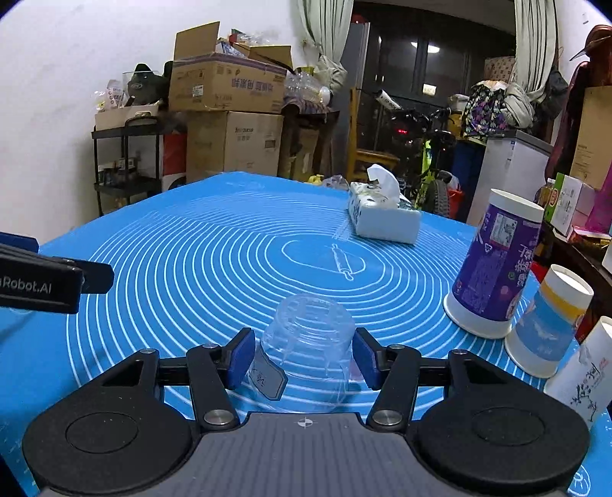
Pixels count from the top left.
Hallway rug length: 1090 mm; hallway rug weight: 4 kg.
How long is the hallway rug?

The hallway rug is 1090 mm long.

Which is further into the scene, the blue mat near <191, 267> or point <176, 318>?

The blue mat near <191, 267>

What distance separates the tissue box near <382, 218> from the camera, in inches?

14.9 inches

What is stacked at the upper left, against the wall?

Cardboard boxes

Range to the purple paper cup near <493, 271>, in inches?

8.1 inches

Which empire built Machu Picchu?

The Inca Empire

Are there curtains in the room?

Yes, there are.

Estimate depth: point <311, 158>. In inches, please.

70.2 inches

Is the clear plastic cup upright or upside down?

The clear plastic cup is upside down.

